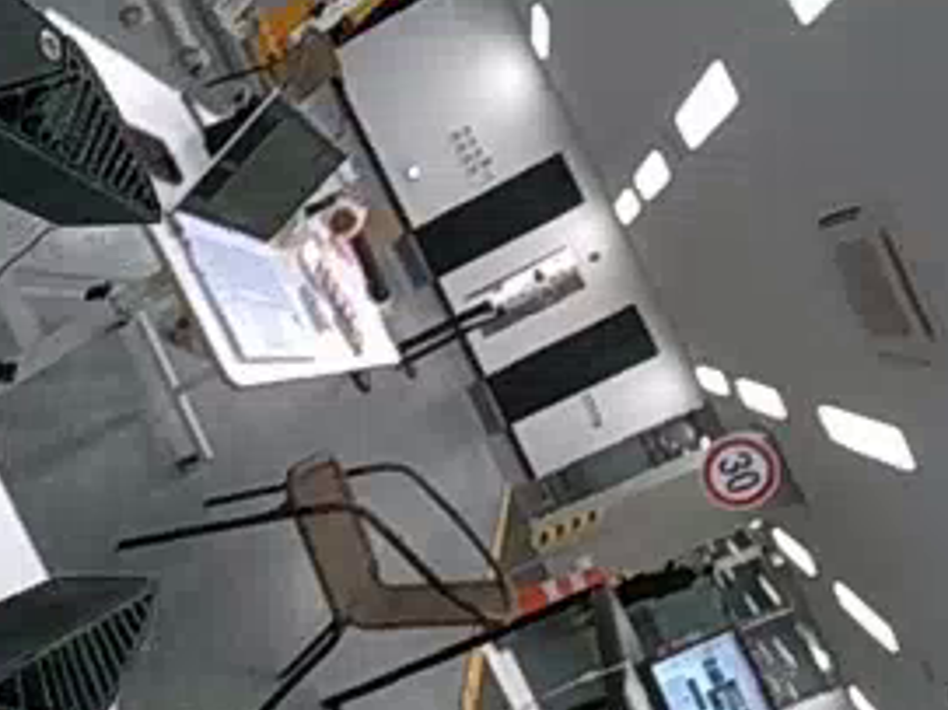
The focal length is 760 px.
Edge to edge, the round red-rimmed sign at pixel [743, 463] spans 0.46 m.
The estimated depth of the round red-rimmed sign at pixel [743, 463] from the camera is 4.58 m.
